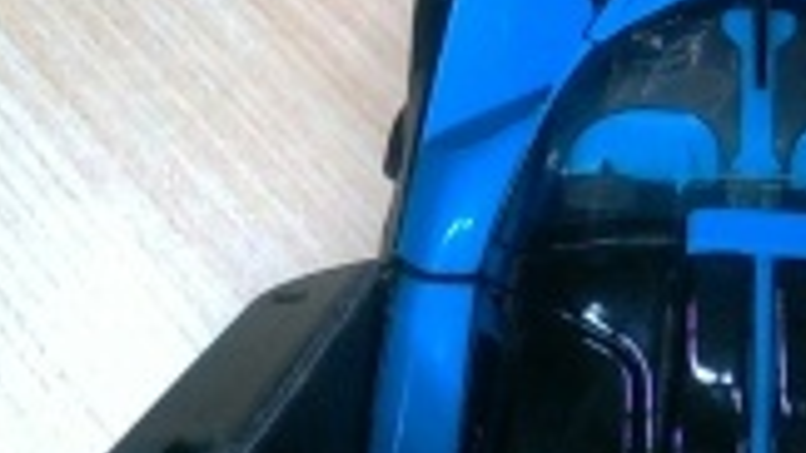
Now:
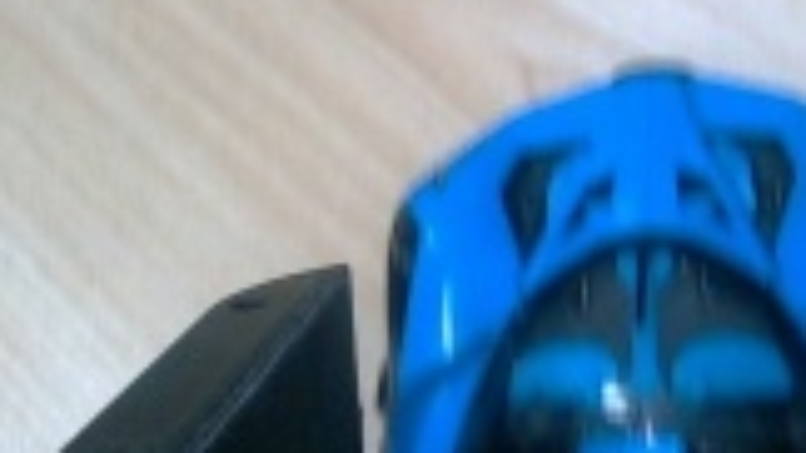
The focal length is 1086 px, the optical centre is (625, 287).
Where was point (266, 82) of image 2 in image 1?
out of view
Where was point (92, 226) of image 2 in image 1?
[62, 28]
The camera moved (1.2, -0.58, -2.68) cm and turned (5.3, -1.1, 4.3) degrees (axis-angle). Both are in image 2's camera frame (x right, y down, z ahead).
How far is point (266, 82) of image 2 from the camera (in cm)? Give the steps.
In image 1: out of view, so can't triangulate
Depth ≈ 18.5 cm
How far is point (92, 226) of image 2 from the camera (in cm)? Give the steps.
In image 1: (62, 28)
Lens distortion: small
With the camera's turn undone = (62, 28) rotated by (-5.3, 1.1, -4.3) degrees = (83, 175)
Parallax in y = 175 − 226 = -51 px
Pixels from centre = 175 − 287 = -112 px
Depth = (focal length × move down − pixels from centre × move ahead) / parallax = (1086 × (-0.58) − (-112) × (-2.68)) / (-51) = (-629.88 − 300.16) / (-51) = -930.04 / (-51) = 18.2 cm
